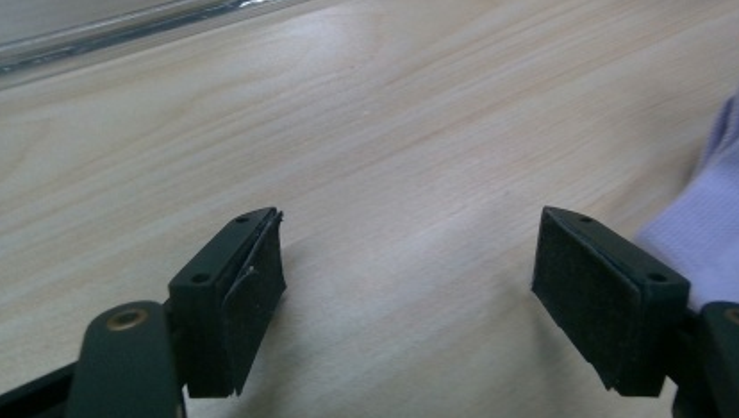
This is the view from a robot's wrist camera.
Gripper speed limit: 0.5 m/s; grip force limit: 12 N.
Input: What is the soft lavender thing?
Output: It looks like a piece of cloth, partly out of view.
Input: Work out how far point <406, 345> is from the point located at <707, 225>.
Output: 8.9 centimeters.
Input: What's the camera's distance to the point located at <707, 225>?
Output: 10.5 centimeters.
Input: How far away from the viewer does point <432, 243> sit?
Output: 11.8 centimeters.
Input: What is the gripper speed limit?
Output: 0.5 m/s
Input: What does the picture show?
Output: A robot gripper's two black fingers are open above a light wood-grain surface, with a pale purple cloth at the right edge and a clear, shiny edge at the top left.
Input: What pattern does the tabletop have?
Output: Light wood grain
